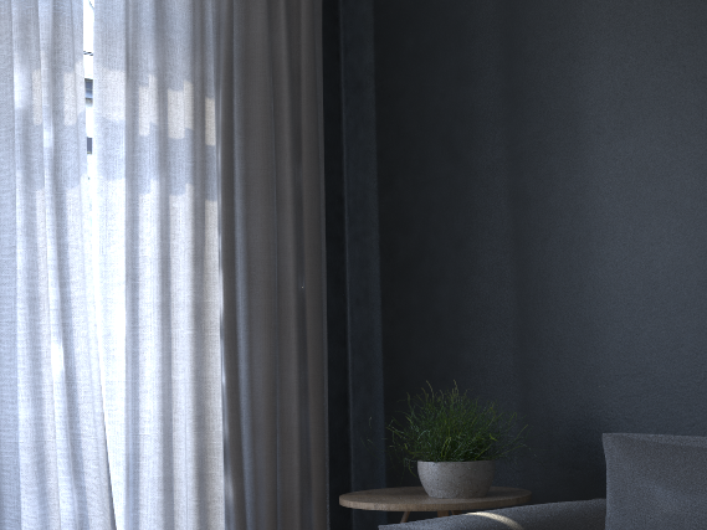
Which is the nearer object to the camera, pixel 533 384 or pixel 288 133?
pixel 533 384

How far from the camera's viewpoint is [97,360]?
11.1 ft

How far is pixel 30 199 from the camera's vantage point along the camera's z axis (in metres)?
3.26

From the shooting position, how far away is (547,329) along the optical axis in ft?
11.7

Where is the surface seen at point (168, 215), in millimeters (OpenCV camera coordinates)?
(-599, -161, 3590)

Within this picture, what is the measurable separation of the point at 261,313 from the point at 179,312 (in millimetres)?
331

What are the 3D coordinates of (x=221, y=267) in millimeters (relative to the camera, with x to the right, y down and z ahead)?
(-441, 9, 3710)

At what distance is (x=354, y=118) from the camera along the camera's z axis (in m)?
4.36

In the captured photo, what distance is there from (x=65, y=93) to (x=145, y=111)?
0.28m

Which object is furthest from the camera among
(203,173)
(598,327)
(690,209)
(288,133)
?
(288,133)

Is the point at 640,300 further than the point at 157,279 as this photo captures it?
No

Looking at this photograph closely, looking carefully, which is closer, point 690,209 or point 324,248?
point 690,209

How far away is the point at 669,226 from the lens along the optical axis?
3.25 metres

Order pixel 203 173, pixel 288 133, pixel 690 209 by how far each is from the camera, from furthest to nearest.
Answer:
pixel 288 133, pixel 203 173, pixel 690 209

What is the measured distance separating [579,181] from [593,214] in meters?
0.12

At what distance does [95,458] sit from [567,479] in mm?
1464

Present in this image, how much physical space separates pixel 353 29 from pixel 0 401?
209 centimetres

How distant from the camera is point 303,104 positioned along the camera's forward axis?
4.01 m

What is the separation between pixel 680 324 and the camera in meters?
3.20

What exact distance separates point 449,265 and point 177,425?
1.11m

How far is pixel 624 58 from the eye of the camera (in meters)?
3.41

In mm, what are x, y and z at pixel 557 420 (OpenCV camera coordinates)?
(656, 500, 3522)

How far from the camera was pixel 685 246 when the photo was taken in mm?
3205
